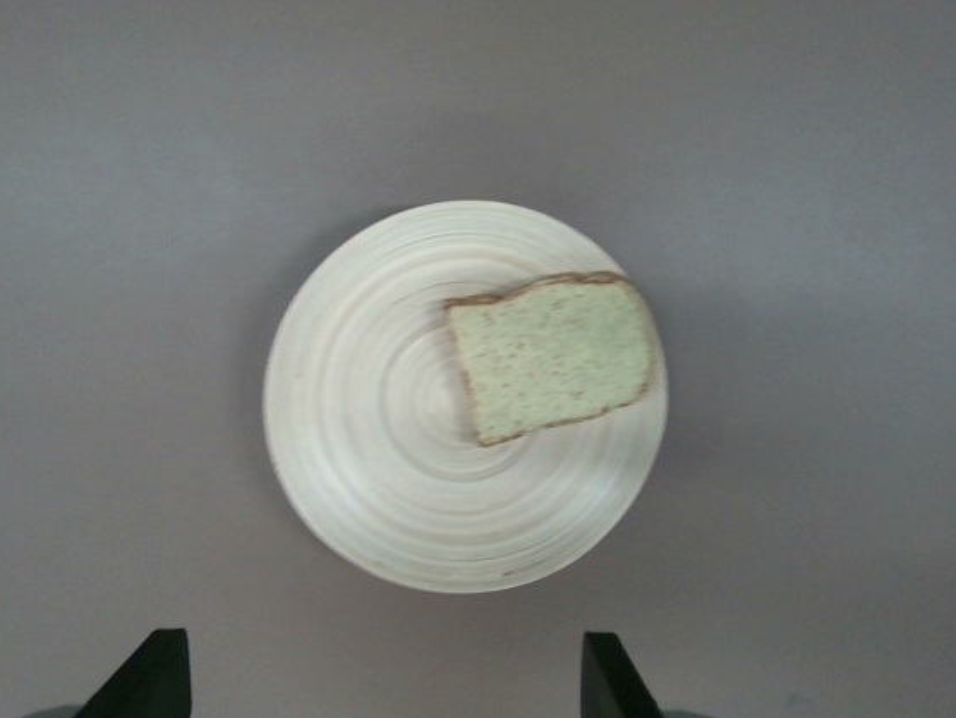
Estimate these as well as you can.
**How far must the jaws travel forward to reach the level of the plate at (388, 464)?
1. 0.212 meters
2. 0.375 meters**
2.

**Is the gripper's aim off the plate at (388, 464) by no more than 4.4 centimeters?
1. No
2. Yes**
2.

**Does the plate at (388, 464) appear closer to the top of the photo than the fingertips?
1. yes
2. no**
1.

